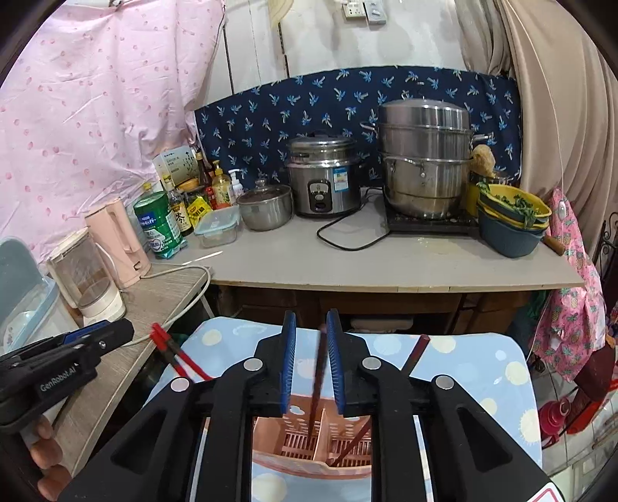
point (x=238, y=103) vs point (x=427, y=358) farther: point (x=238, y=103)
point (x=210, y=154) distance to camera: 40 inches
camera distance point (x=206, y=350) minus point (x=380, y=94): -11 inches
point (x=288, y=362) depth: 3 inches
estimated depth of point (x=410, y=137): 20 inches
